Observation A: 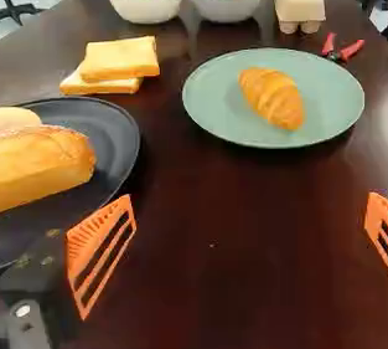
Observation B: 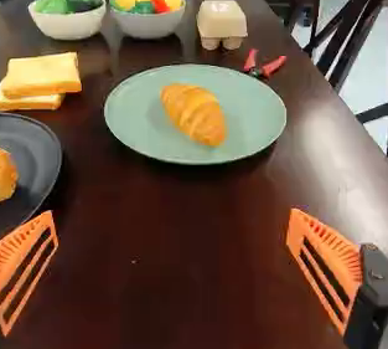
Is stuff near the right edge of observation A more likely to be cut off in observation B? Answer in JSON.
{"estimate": "no"}
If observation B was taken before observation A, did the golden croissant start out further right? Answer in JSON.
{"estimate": "no"}
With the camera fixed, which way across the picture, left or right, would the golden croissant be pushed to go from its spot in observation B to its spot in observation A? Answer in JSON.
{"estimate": "right"}
